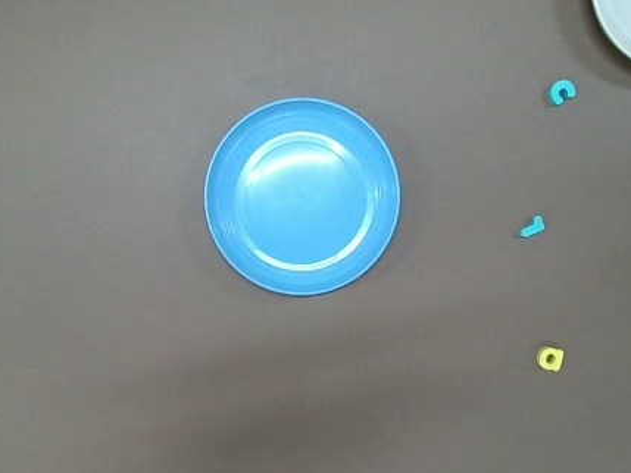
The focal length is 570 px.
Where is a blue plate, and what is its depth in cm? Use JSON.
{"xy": [300, 184], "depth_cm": 59.0}
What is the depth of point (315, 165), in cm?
58.7
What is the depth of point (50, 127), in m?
0.585
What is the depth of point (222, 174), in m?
0.576
